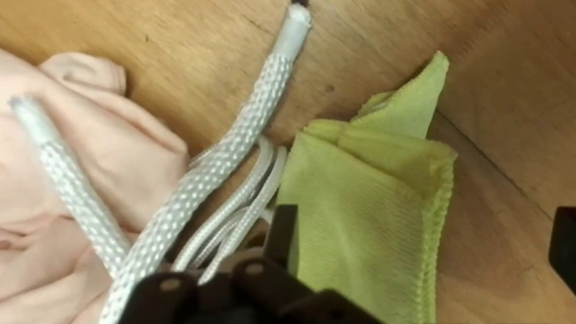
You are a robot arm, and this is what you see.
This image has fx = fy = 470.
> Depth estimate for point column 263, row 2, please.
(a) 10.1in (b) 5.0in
a
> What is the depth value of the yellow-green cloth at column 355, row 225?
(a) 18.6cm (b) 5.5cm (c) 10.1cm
a
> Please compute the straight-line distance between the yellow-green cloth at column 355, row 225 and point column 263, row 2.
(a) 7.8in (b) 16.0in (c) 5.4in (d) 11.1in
c
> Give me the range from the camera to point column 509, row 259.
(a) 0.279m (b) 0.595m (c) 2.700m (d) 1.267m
a
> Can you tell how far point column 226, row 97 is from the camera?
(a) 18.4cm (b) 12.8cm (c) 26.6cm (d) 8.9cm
c
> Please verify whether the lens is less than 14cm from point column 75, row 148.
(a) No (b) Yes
a
